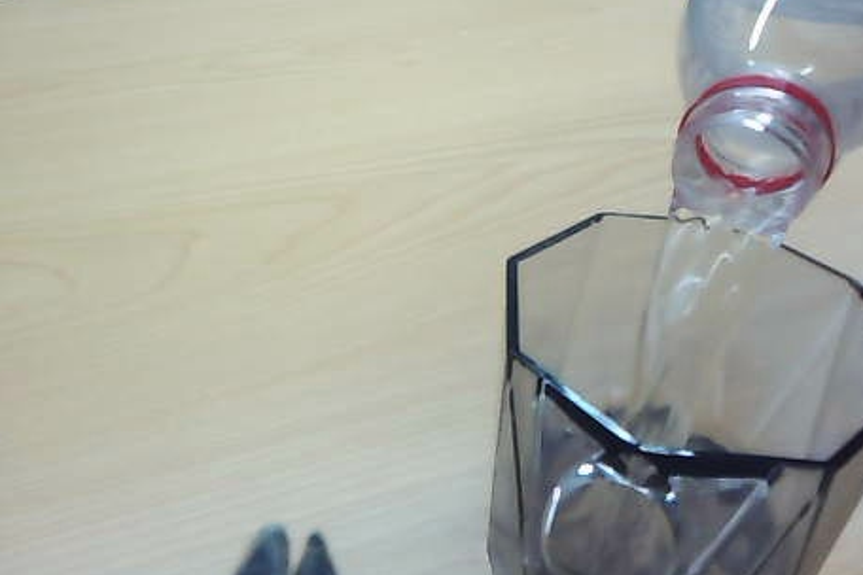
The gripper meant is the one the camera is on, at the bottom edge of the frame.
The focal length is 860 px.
the bottle near (797, 63) horizontal side vs hand = Right
forward reach from the gripper tips to the bottle near (797, 63) = 12.2 cm
Wrist-cam up/down from the gripper's centerline toward the bottle near (797, 63) = Up
